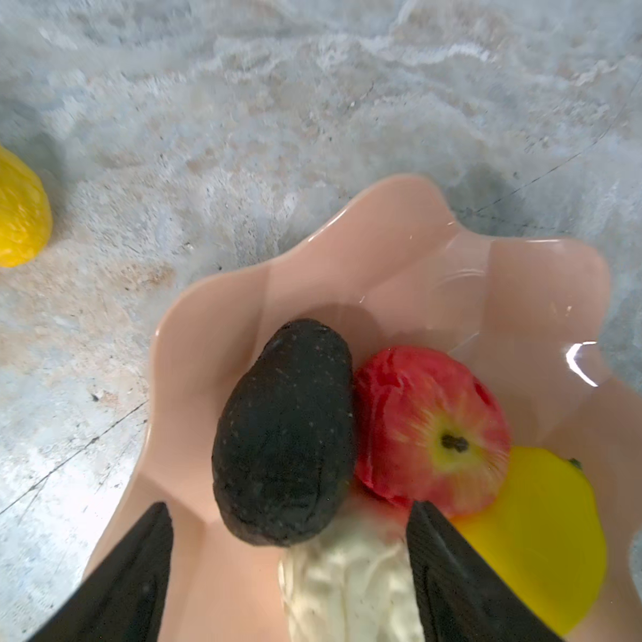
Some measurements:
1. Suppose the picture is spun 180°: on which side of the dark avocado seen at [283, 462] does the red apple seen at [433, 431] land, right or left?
left
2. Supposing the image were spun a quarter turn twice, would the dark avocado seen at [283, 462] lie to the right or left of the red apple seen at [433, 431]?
right
